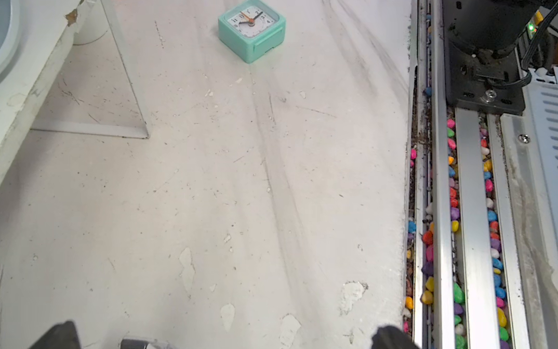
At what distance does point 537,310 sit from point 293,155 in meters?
0.217

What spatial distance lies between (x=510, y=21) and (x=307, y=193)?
0.900 ft

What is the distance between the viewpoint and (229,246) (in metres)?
0.300

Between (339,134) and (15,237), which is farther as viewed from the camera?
(339,134)

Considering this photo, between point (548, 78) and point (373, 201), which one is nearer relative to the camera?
point (373, 201)

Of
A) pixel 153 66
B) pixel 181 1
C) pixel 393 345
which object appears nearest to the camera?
pixel 393 345

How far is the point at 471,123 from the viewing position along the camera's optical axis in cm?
38.8

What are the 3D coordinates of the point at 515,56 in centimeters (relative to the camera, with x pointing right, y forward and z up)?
(25.9, 42.4, 12.5)

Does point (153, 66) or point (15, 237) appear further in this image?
point (153, 66)

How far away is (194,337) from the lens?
0.265 m

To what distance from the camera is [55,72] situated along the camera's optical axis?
177 millimetres

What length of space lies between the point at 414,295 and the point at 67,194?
316 millimetres

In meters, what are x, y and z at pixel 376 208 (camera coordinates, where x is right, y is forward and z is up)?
(0.084, 0.331, -0.027)

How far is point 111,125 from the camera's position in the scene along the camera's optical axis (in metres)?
0.348

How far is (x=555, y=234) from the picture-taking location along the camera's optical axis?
33.1cm

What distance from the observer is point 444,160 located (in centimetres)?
36.3

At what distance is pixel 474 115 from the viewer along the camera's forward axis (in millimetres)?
392

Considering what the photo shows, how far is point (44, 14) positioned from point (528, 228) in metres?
0.397

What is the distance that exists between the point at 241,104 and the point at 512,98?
0.278m

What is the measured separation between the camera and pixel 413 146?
0.380 metres

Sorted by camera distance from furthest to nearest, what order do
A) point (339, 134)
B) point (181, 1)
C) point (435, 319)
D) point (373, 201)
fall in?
point (181, 1)
point (339, 134)
point (373, 201)
point (435, 319)

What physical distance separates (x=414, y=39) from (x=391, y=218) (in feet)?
0.777

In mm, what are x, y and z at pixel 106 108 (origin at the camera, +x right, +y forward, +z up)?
(-192, 360, 69)
